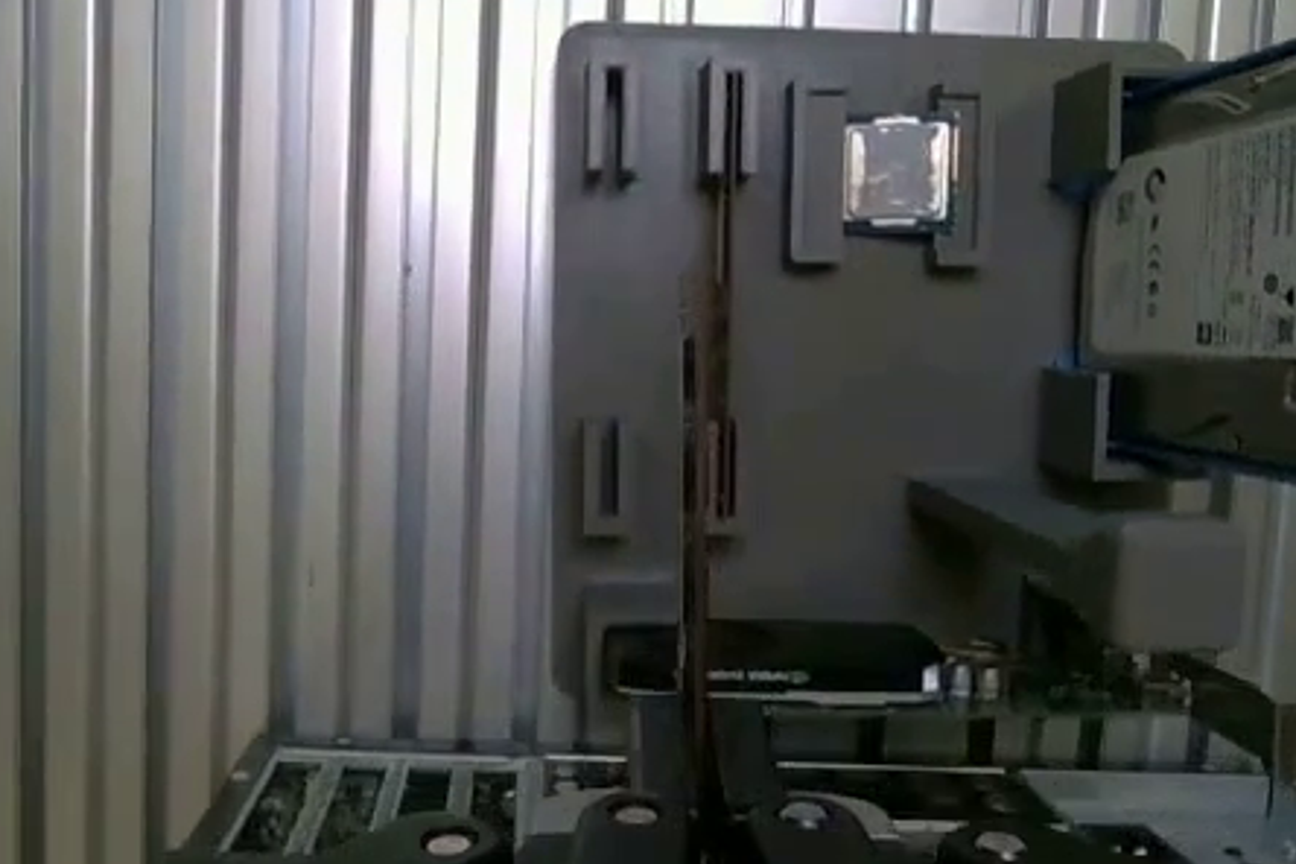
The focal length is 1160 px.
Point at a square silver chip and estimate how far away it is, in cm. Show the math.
Location: (903, 156)
Opposite edges: (900, 118), (900, 229)
Apparent span = 229 − 118 = 111 px
Actual span ≈ 3.4 cm
Distance = focal length × actual span / apparent span = 1160 × 3.4 / 111 = 35.5 cm
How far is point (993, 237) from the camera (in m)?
0.367
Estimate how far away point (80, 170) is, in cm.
35.6
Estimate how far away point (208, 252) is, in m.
0.361
